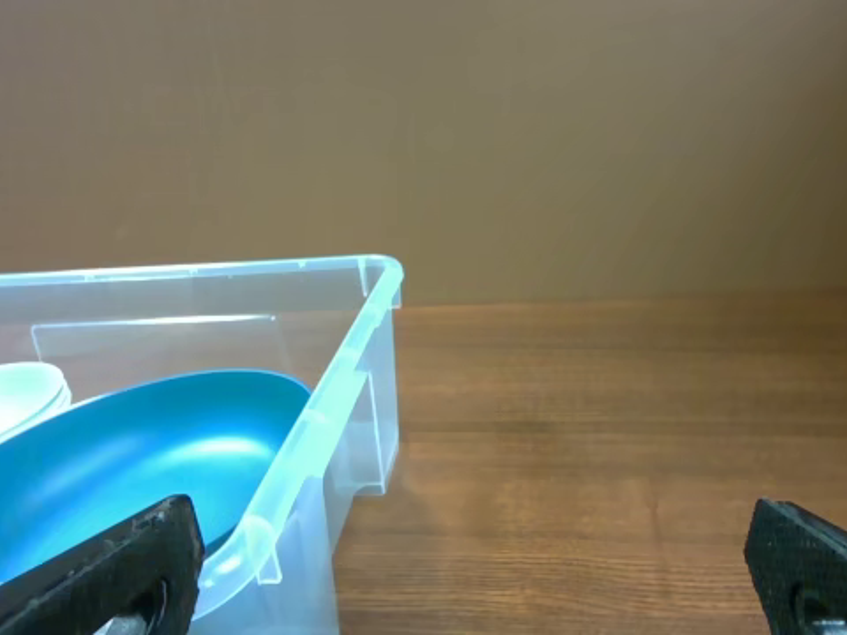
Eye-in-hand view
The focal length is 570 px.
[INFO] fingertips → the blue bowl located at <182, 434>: 14 inches.
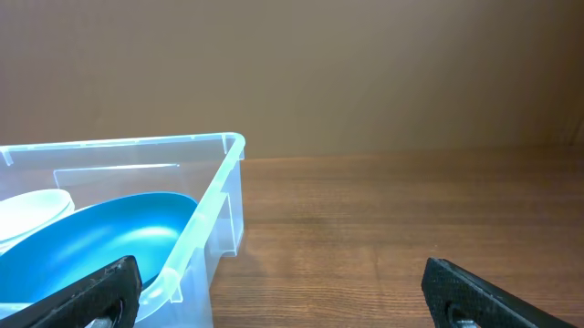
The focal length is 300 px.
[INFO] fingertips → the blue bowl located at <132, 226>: 14 inches.
